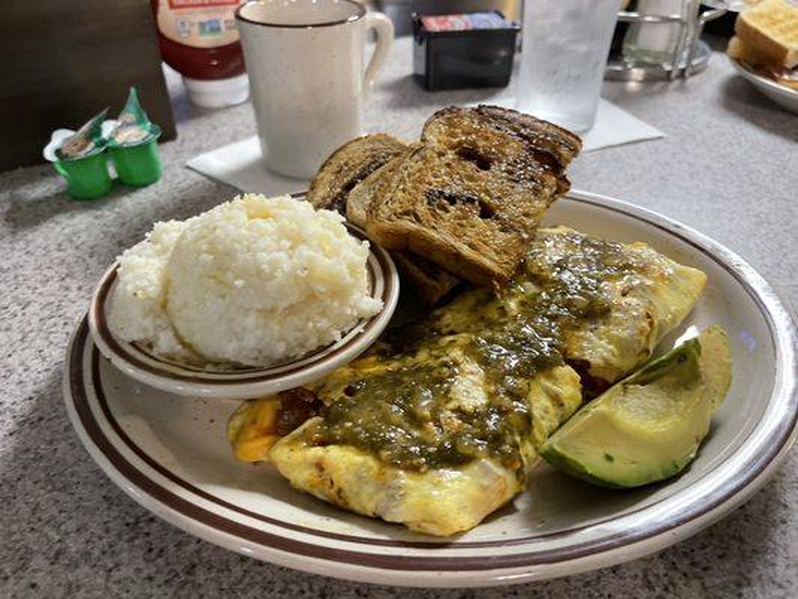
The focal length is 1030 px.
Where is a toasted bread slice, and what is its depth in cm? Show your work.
Pixel: (475, 190)
Endpoints: (388, 247), (563, 129)
Size in pixels = √((563 − 388)² + (247 − 129)²) = 211 px
Physical size ≈ 10.2 cm
Depth = focal length × physical size / size in pixels = 1030 × 10.2 / 211 = 49.8 cm
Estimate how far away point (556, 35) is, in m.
0.691
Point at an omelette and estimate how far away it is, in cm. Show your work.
Pixel: (470, 385)
Endpoints: (295, 484), (690, 268)
Size in pixels = √((690 − 295)² + (484 − 268)²) = 450 px
Physical size ≈ 18.0 cm
Depth = focal length × physical size / size in pixels = 1030 × 18.0 / 450 = 41.2 cm
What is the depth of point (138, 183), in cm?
63.3
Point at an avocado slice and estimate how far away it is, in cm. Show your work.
Pixel: (647, 418)
Endpoints: (569, 473), (729, 357)
Size in pixels = √((729 − 569)² + (473 − 357)²) = 198 px
Physical size ≈ 7.4 cm
Depth = focal length × physical size / size in pixels = 1030 × 7.4 / 198 = 38.5 cm
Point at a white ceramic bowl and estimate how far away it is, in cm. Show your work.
Pixel: (244, 375)
Endpoints: (113, 363), (388, 321)
Size in pixels = √((388 − 113)² + (363 − 321)²) = 278 px
Physical size ≈ 10.7 cm
Depth = focal length × physical size / size in pixels = 1030 × 10.7 / 278 = 39.6 cm
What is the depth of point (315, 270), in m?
0.406
